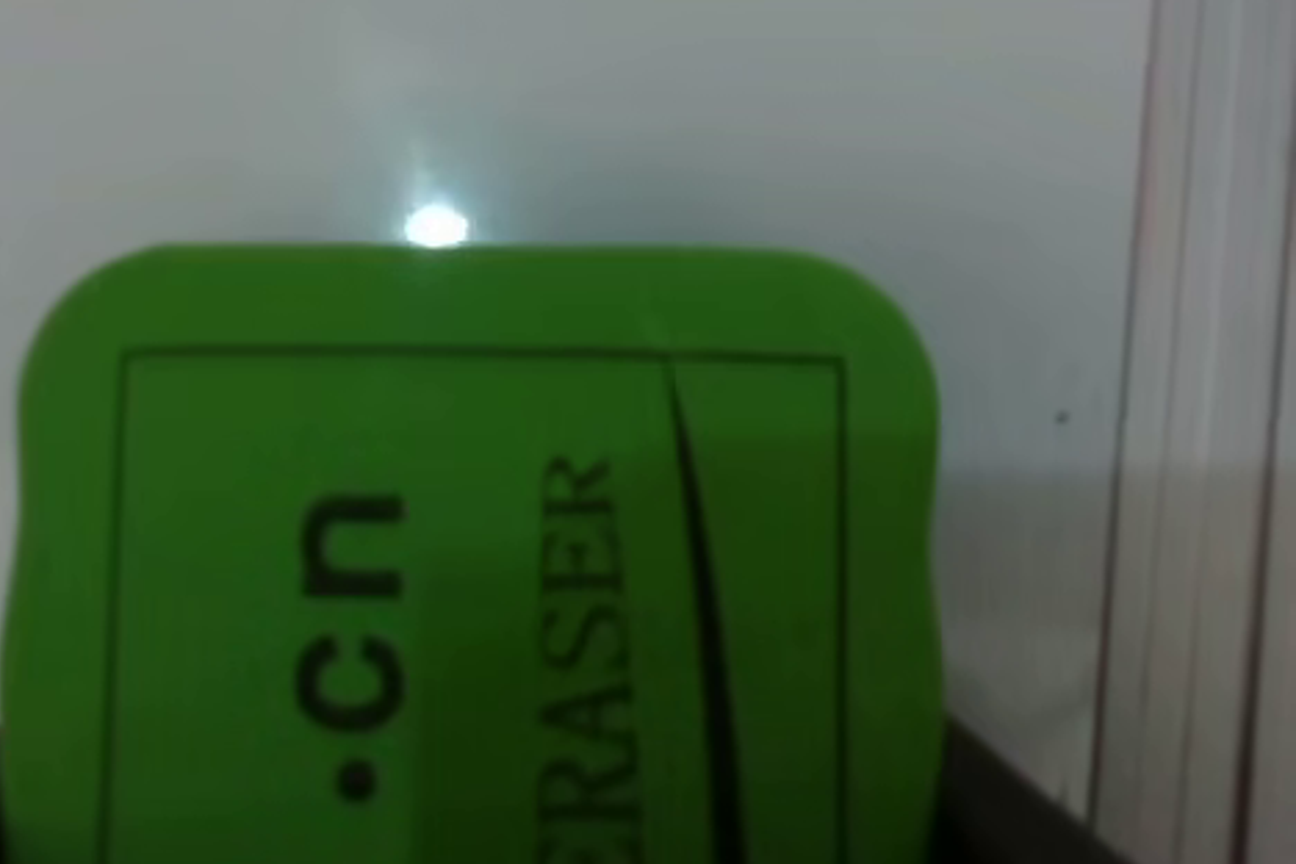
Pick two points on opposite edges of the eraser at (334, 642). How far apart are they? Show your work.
Real span ≈ 5.3 cm
Edge pixels: (4, 642), (937, 642)
Apparent span = 937 - 4 = 933 px
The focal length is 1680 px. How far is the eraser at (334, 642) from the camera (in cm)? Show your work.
Distance = focal length * real span / apparent span = 1680 * 5.3 / 933 = 9.5 cm
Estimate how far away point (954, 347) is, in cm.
14.9
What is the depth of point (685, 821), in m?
0.095
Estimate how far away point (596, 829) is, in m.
0.095
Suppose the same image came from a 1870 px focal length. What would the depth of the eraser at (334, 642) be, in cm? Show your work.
Distance = focal length * real span / apparent span = 1870 * 5.3 / 933 = 10.6 cm
